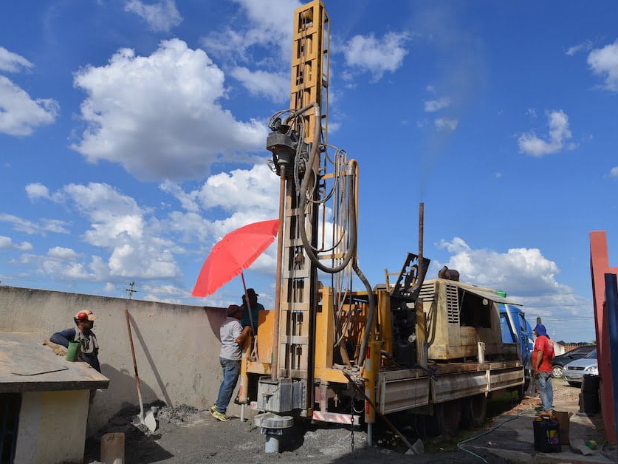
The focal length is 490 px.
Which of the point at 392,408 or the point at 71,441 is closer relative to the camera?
the point at 71,441

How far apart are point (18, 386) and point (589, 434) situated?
8005 mm

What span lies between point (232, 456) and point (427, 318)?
4.17 m

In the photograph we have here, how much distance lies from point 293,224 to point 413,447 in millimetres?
3329

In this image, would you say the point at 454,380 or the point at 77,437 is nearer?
the point at 77,437

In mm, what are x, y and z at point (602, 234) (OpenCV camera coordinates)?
(4731, 42, 7948)

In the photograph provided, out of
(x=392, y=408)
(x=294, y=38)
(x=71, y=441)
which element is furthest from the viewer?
(x=294, y=38)

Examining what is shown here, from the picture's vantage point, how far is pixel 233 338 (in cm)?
745

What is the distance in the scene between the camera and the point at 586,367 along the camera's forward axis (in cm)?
1454

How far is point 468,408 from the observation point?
28.4 feet

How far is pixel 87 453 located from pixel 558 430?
604cm

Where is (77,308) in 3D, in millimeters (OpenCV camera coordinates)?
(-3095, 1024, 6600)

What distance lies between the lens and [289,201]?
6.74 metres

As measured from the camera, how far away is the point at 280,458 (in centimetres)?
581

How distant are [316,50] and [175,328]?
4677 millimetres

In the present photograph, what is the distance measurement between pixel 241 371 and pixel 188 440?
116cm

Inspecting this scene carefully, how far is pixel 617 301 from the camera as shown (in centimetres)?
595

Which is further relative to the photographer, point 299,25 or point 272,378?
point 299,25

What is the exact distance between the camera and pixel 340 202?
6.60 metres

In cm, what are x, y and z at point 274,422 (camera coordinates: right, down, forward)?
(-41, 225, 581)

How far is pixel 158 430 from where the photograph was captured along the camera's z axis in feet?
21.8

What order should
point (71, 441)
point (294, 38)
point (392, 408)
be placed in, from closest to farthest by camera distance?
point (71, 441) < point (392, 408) < point (294, 38)

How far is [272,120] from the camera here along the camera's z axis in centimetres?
669
